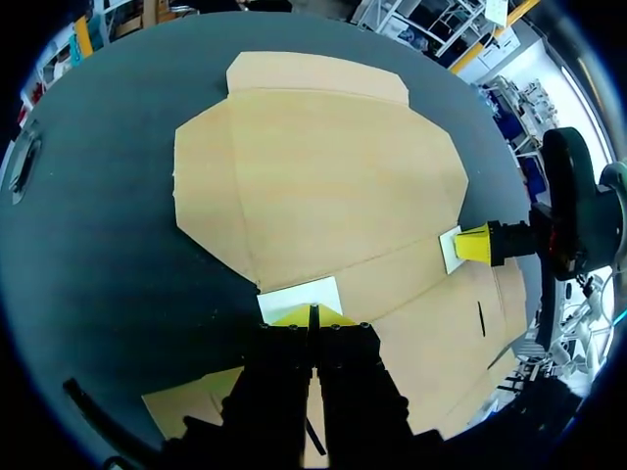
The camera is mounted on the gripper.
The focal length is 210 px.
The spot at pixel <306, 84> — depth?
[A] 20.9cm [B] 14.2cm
[B]
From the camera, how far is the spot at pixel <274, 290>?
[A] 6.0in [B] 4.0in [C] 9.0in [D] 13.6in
[B]
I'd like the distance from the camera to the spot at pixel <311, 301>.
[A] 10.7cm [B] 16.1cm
[A]
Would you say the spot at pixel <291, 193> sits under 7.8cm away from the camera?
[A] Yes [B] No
[B]
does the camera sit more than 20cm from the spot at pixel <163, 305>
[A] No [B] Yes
[A]
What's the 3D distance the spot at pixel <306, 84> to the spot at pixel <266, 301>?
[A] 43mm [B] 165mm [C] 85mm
[B]
